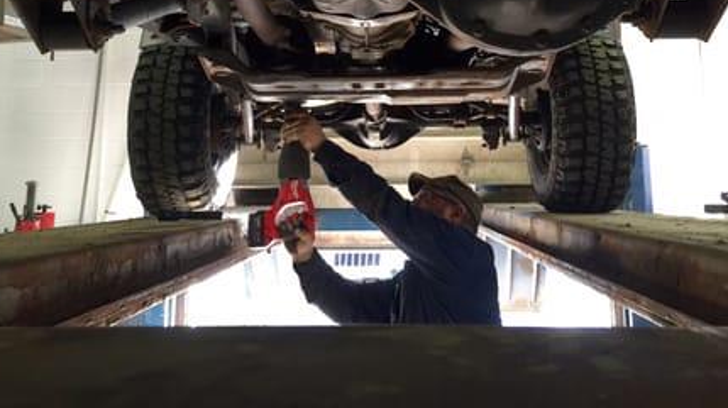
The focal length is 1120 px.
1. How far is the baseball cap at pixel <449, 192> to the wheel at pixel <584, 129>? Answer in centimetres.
84.9
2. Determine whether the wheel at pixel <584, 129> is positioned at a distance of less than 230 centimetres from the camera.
no
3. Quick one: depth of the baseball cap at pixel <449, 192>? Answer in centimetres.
355.1
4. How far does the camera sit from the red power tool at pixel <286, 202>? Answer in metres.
3.718
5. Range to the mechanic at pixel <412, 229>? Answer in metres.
3.311
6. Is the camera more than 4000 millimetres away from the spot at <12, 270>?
no
